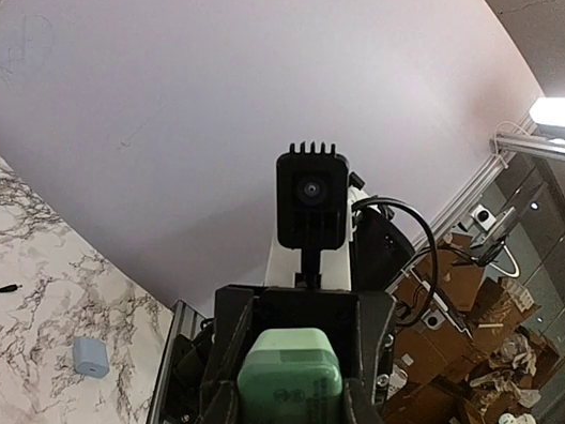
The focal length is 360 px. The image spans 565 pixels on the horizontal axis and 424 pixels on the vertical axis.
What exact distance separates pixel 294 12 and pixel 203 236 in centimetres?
45.3

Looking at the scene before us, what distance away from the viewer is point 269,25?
0.594 m

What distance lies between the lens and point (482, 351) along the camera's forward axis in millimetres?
2636

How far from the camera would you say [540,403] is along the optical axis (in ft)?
10.925

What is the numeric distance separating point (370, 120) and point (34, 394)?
681mm

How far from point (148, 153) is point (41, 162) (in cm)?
22.8

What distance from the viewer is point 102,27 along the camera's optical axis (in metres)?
0.552

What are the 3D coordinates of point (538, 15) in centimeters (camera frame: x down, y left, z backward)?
(-118.2, -154.0, -157.4)

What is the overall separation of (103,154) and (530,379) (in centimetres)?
391.4

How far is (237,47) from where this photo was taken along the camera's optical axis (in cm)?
59.8

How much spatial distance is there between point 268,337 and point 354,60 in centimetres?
63.2

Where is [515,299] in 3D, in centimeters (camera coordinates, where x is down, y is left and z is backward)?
(74.0, -195.9, -255.8)

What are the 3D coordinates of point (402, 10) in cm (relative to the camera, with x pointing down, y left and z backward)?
(-39.9, -23.7, -61.3)

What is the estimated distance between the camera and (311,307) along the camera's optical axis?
183 millimetres

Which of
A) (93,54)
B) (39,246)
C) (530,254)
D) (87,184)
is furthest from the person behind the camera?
(530,254)

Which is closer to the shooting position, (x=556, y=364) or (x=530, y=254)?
(x=530, y=254)

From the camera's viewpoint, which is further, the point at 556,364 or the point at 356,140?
the point at 556,364

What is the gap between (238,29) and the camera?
59.0 cm

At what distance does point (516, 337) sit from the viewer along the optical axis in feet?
9.122

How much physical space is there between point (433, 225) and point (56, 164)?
0.782m

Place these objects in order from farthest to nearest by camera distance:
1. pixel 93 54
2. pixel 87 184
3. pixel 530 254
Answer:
1. pixel 530 254
2. pixel 87 184
3. pixel 93 54

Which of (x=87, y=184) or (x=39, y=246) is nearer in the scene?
(x=39, y=246)

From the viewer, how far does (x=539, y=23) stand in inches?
63.56
